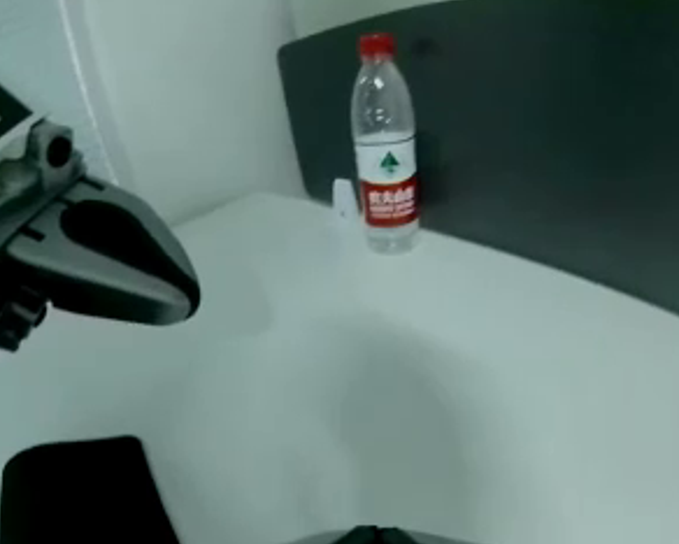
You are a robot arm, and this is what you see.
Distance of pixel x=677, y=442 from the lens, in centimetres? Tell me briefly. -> Seen from the camera, pixel x=677, y=442 lies at a depth of 15.0 cm.
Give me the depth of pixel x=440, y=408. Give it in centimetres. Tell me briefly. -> The depth of pixel x=440, y=408 is 21.8 cm.
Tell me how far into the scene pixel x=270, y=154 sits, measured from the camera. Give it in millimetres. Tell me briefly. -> Measured from the camera, pixel x=270, y=154 is 829 mm away.
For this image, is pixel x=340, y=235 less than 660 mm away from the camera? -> Yes.
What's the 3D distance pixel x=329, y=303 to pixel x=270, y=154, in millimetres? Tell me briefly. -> The distance from pixel x=329, y=303 to pixel x=270, y=154 is 582 mm.
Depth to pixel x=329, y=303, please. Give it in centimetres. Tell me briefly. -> In camera coordinates, pixel x=329, y=303 has a depth of 35.6 cm.
